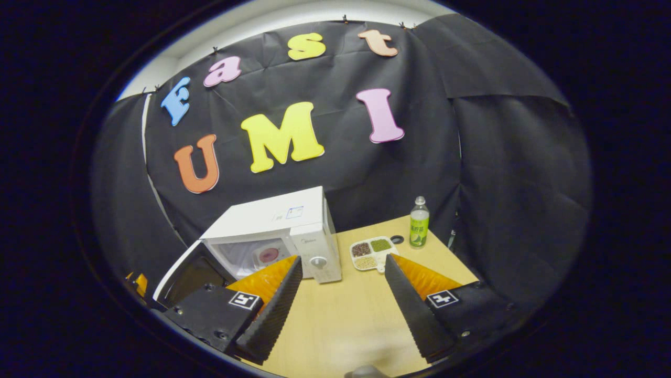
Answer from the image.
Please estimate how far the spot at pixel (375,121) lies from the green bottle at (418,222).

Roughly 504 millimetres.

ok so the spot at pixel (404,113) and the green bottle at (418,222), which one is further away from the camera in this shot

It's the spot at pixel (404,113).

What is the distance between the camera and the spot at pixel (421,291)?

Roughly 77 millimetres.

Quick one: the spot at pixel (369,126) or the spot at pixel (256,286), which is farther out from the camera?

The spot at pixel (369,126) is farther.

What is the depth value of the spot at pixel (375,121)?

I'd say 654 millimetres.

